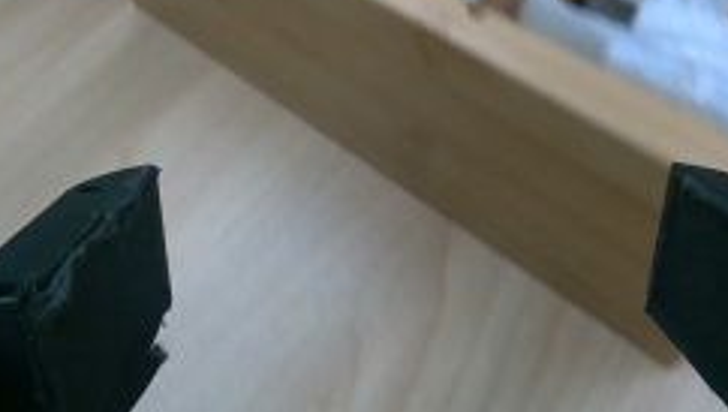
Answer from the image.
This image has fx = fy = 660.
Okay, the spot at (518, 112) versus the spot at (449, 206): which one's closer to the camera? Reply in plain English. The spot at (518, 112) is closer.
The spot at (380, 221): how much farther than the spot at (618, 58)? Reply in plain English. My estimate is 2.6 inches.
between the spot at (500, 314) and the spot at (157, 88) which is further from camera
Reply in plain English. The spot at (157, 88).
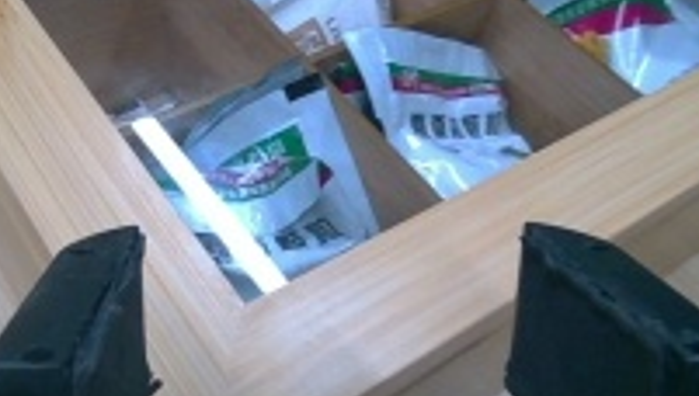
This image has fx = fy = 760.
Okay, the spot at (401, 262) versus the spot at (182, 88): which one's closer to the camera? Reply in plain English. The spot at (401, 262) is closer.
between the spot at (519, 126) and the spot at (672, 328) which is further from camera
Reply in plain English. The spot at (519, 126).
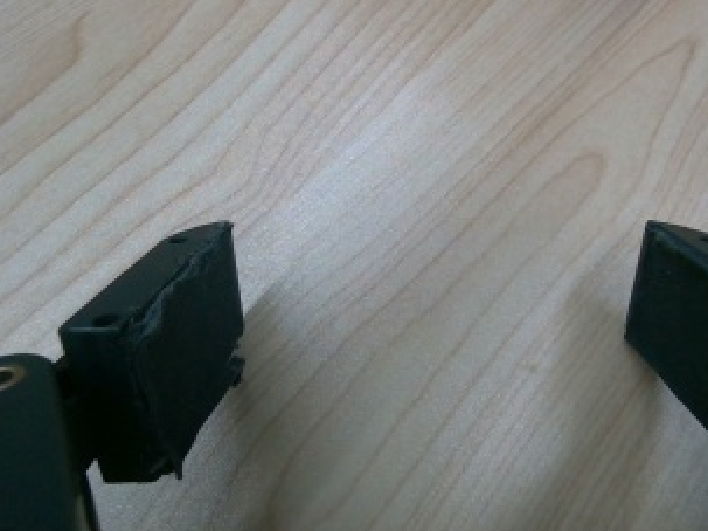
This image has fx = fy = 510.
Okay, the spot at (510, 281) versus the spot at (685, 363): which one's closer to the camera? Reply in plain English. The spot at (685, 363) is closer.
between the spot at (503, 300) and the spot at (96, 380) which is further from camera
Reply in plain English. The spot at (503, 300).
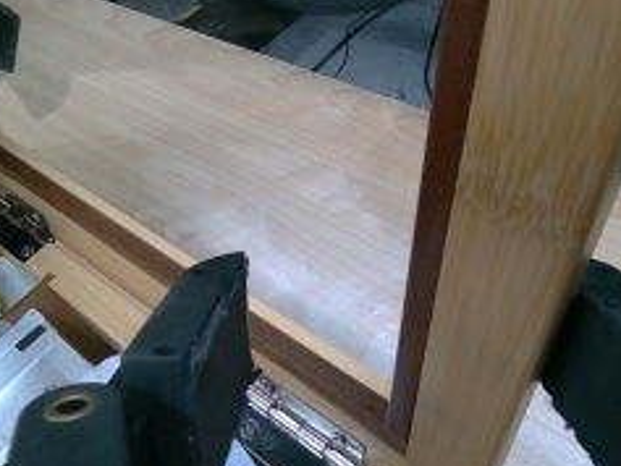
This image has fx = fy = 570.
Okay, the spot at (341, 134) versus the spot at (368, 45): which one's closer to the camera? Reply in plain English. The spot at (341, 134) is closer.
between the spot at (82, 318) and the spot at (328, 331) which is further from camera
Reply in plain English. The spot at (328, 331).
